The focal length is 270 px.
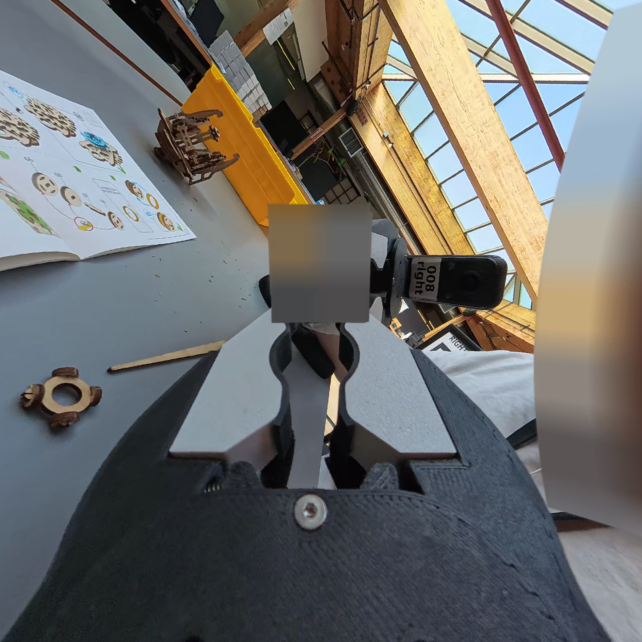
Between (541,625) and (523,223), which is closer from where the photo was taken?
(541,625)

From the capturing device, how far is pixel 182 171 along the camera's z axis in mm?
368

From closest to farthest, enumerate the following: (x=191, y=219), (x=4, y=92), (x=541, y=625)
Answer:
(x=541, y=625)
(x=4, y=92)
(x=191, y=219)

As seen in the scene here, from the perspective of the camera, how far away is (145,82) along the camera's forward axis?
17.46 inches

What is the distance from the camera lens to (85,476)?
0.111 m

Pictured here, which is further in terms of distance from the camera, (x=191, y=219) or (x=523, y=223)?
(x=523, y=223)

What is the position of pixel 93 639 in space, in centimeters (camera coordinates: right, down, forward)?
(-3.1, 4.4, 3.7)

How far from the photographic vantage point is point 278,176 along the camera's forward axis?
0.538 metres

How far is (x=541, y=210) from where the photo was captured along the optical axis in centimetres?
399.3

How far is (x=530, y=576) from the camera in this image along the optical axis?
46 millimetres

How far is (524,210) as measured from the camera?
4.010 meters

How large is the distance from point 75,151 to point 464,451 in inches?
12.16

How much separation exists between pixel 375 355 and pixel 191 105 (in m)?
0.678

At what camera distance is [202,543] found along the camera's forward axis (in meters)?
0.046

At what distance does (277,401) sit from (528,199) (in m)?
5.214

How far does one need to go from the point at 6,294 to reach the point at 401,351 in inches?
6.73

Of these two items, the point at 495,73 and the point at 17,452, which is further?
the point at 495,73

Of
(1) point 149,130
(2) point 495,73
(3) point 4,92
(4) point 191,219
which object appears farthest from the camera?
(2) point 495,73

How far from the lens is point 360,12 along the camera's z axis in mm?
4513

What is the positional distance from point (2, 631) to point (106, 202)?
230 mm

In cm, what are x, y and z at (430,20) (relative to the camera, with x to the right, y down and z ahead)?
(137.5, -378.8, 348.8)

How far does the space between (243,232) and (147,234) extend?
0.249 metres

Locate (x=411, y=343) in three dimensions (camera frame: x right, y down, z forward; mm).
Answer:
(1019, 265, 3104)
